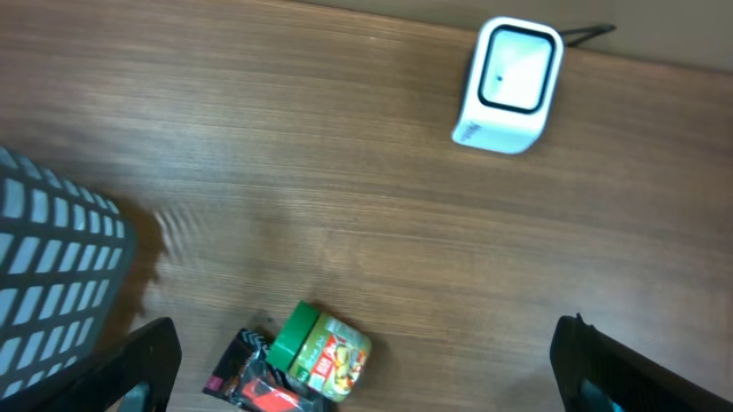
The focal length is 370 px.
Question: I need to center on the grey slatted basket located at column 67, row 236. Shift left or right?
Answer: left

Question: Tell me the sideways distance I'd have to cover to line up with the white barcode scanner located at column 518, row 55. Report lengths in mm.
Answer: 158 mm to the right

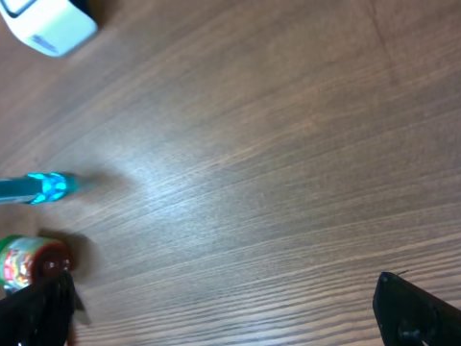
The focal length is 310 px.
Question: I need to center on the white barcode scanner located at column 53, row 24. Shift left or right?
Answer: left

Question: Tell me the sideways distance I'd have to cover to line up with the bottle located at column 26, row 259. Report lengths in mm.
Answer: 235 mm to the left

